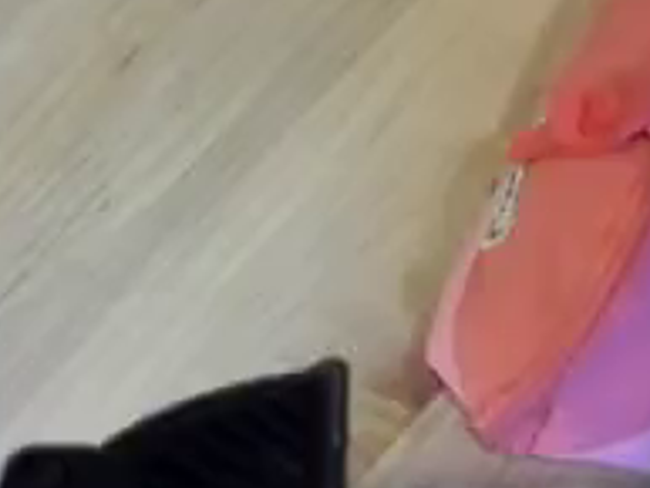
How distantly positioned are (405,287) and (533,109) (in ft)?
0.234

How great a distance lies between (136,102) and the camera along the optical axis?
397 mm

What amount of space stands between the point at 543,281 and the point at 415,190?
85 mm

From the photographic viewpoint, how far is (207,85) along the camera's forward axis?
0.398 metres

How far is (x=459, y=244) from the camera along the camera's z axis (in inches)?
14.92

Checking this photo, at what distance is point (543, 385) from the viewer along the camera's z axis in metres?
0.310

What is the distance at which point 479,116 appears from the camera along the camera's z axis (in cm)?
39.1

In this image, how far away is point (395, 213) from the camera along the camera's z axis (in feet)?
1.256

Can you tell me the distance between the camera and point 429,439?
1.187 feet

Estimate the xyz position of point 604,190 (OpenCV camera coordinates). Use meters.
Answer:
(0.067, -0.013, 0.295)

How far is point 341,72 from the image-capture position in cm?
39.7

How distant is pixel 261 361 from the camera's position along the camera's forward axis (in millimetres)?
370

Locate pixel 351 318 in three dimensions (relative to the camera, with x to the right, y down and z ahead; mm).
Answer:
(8, 23, 374)

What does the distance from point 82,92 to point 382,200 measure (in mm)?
103

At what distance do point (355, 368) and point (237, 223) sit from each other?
5.9cm

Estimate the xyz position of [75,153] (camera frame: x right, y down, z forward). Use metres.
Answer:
(-0.079, -0.029, 0.393)
